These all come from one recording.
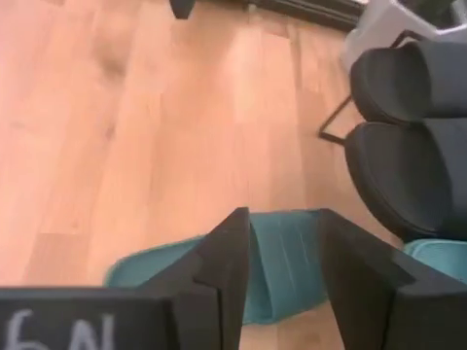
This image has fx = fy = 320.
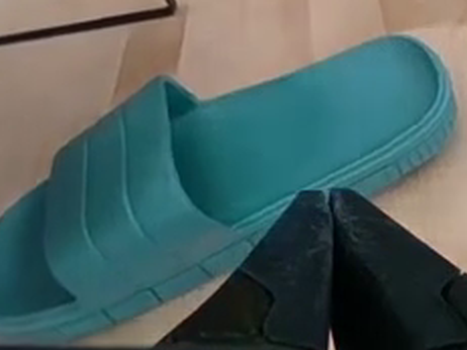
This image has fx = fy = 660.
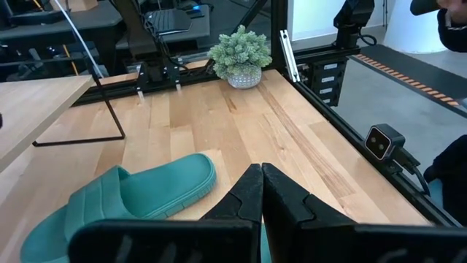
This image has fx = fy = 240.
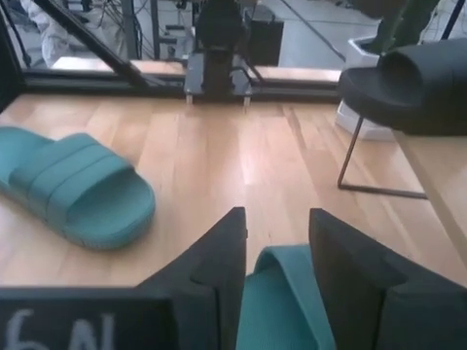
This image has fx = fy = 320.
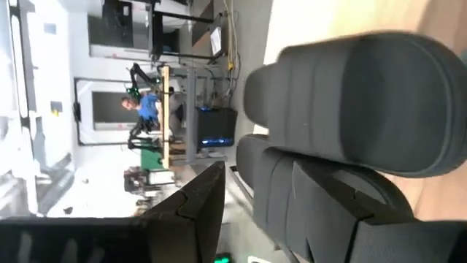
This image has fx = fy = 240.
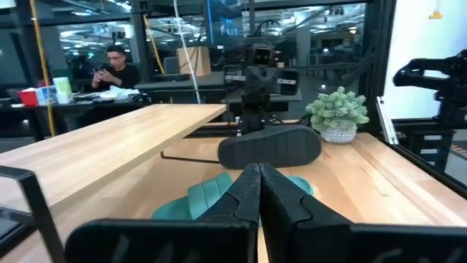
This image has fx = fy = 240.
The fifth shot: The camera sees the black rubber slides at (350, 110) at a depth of 144mm.
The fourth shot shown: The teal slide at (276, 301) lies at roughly 264mm from the camera.
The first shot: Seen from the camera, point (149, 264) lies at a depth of 297mm.
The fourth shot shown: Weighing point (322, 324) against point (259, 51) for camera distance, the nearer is point (322, 324).
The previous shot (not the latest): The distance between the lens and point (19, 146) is 3358mm.
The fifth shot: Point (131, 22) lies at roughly 2803mm from the camera.
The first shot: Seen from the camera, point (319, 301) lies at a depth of 298mm.
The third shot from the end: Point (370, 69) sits 283mm from the camera.
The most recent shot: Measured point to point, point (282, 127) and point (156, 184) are 308mm apart.
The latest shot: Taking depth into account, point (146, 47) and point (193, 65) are 265mm apart.
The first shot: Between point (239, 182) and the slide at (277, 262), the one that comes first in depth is the slide at (277, 262).
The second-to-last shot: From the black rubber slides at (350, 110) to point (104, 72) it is 5236mm.
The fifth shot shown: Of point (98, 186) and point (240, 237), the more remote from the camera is point (98, 186).
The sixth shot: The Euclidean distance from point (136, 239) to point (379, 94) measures 830mm.
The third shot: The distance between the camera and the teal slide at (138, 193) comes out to 360mm.
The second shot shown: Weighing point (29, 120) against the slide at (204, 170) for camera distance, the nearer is the slide at (204, 170).
